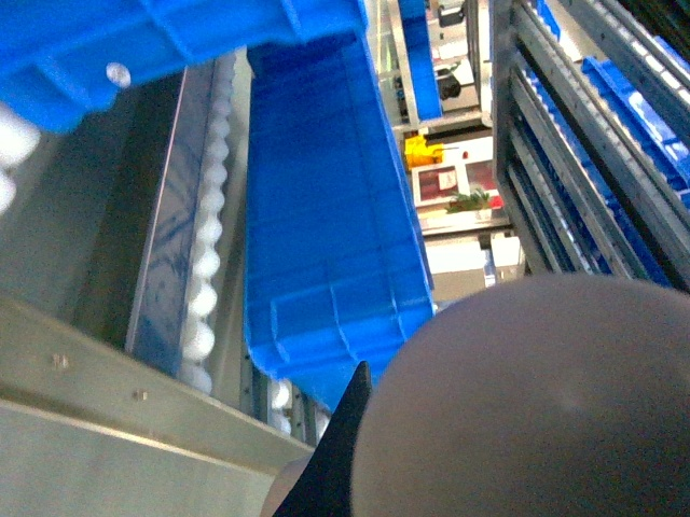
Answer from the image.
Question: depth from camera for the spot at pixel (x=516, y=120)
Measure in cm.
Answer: 120.3 centimetres

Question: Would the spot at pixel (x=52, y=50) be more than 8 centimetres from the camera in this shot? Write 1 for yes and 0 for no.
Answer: 1

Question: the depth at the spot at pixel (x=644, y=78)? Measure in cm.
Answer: 57.0 centimetres

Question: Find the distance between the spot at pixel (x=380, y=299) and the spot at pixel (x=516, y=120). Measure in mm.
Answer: 1050 millimetres

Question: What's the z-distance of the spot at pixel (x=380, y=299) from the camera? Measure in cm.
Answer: 35.2 centimetres

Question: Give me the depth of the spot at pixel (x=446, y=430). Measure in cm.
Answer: 6.2 centimetres

